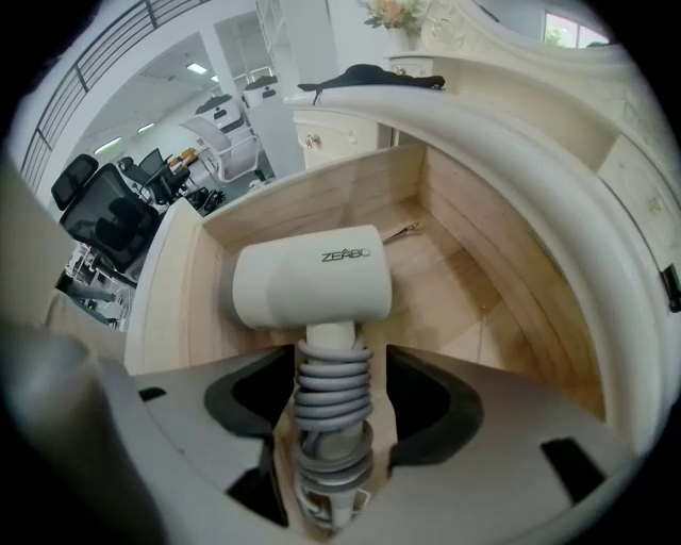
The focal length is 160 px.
**Question:** what is distance of point (371, 122) to the camera
Roughly is fine. Don't use digits.
**Answer:** One hundred forty-four millimetres.

**Question:** What depth does the camera see the white hair dryer at? Roughly is fine. Don't use digits. Answer "n/a" if you can't see it.
**Answer:** Ninety-two millimetres.

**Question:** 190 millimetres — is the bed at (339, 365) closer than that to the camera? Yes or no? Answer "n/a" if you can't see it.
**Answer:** n/a

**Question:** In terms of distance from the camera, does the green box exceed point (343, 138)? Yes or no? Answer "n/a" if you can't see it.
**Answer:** n/a

